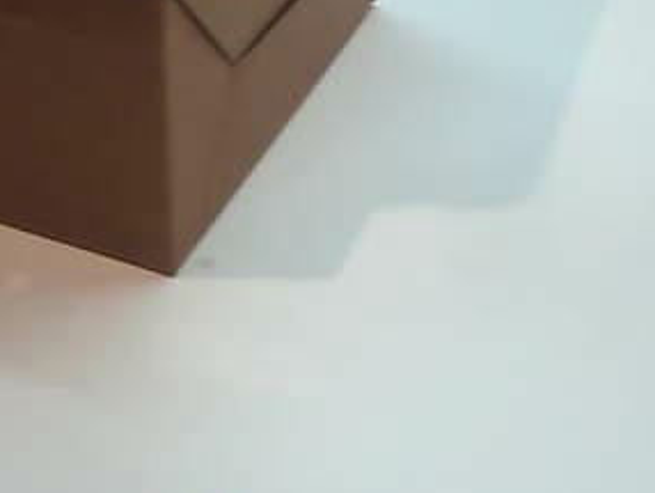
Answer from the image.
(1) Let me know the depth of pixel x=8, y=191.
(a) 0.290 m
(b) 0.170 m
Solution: a
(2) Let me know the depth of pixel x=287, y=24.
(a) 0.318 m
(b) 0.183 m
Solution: a
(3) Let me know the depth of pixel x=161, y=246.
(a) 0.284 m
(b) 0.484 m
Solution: a
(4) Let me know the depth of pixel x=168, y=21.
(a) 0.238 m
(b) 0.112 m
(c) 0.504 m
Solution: a
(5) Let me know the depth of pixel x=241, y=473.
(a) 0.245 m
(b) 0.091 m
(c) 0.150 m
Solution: a
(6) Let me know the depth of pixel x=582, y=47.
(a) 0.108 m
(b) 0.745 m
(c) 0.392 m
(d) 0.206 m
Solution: c
